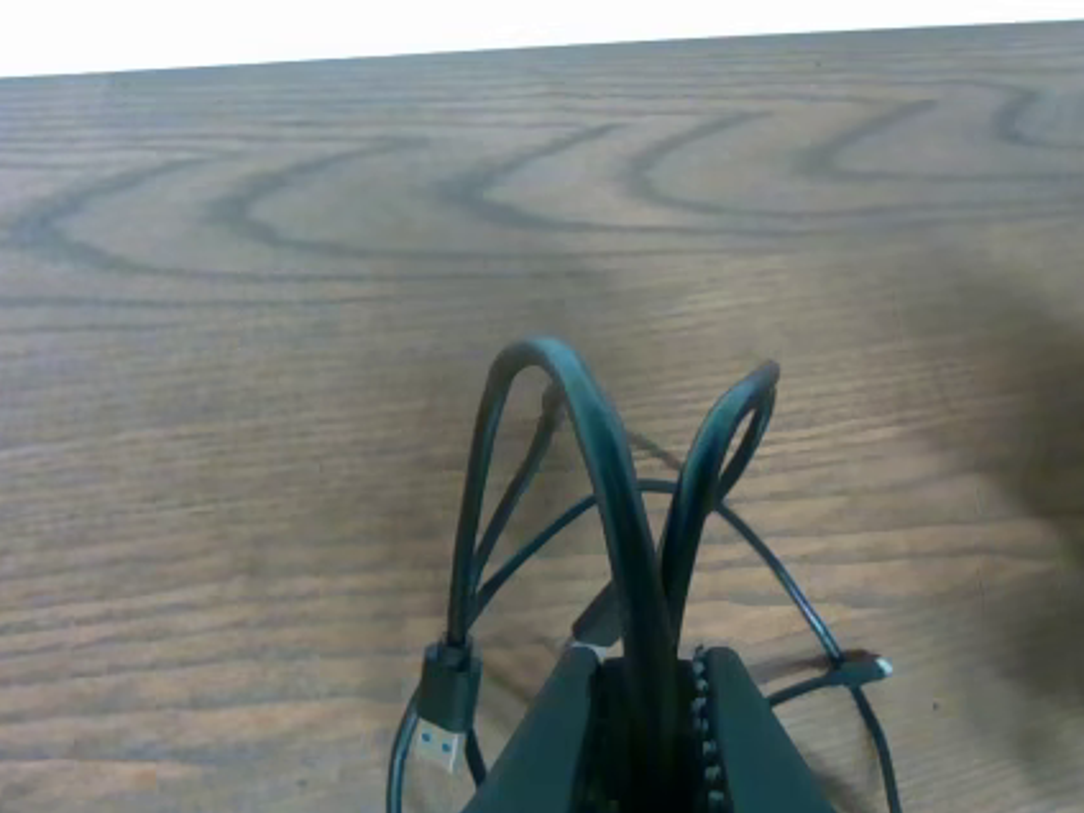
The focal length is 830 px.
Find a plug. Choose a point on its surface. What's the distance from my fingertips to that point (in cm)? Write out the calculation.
Where the fingertips would meet: at (644, 696), depth ≈ 9.5 cm
Plug: at (451, 673), depth ≈ 31.9 cm
Ahead = object depth - fingertip depth = 31.9 - 9.5 = 22.4 cm
Right of the fingertips ≈ -7.7 cm
Down from the fingertips ≈ 7.1 cm
Straight-line distance = √(ahead² + right² + down²) = √(22.4² + (-7.7)² + 7.1²) = 24.7 cm
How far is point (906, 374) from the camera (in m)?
0.419
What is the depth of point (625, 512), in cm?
9.4
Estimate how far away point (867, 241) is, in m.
0.453
